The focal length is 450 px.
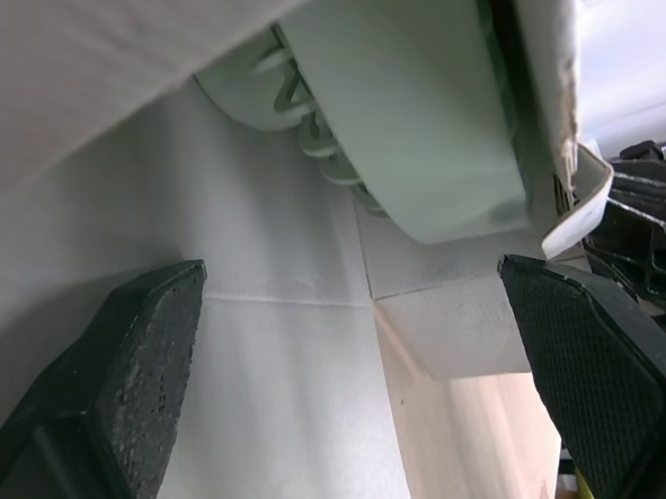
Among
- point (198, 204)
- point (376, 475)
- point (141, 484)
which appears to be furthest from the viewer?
point (376, 475)

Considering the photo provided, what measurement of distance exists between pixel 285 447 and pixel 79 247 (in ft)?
0.233

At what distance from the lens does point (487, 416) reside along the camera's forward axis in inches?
10.39

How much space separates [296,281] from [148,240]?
0.160ft

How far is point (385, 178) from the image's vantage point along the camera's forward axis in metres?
0.077

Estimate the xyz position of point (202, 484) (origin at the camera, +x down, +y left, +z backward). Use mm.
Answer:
(48, 27, -90)

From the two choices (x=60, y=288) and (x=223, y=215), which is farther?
(x=223, y=215)

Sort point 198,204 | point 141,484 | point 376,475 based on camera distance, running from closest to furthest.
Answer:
point 141,484, point 198,204, point 376,475

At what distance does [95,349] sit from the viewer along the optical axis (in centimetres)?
6.3

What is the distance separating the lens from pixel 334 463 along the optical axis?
0.426 ft

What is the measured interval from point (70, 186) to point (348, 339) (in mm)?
99

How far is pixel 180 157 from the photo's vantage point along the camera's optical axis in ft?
0.344

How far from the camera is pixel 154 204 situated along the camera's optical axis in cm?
9.5

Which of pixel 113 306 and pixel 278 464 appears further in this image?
pixel 278 464

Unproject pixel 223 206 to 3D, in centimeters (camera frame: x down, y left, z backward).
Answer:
(-1.1, 2.8, -11.3)

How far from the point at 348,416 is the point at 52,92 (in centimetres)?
11.8

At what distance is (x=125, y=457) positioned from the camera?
0.199 feet

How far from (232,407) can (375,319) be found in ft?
0.267

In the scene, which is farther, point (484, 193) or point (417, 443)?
point (417, 443)

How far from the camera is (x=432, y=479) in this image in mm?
185

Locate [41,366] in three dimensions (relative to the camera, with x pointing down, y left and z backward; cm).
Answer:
(1.8, 4.6, -6.9)

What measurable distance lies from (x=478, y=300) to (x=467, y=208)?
7.7 cm

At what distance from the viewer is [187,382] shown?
0.301 ft
